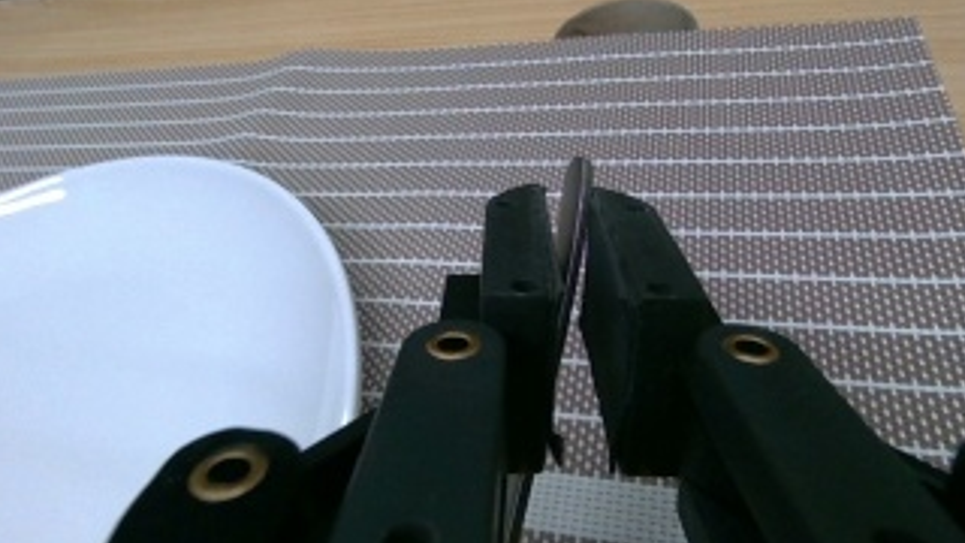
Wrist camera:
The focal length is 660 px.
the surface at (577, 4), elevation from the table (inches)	0
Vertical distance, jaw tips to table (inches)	2
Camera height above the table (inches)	5
